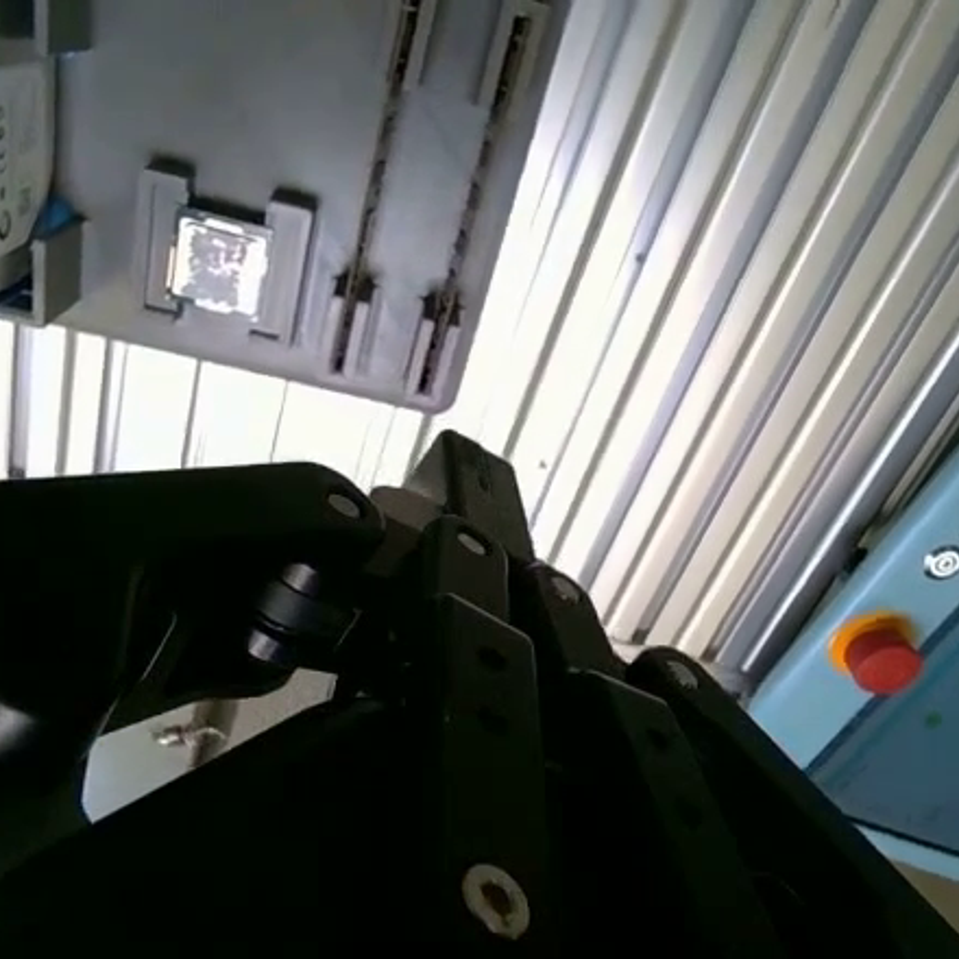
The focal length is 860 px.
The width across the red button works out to 3.1 centimeters.
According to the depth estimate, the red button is 37.3 centimeters from the camera.
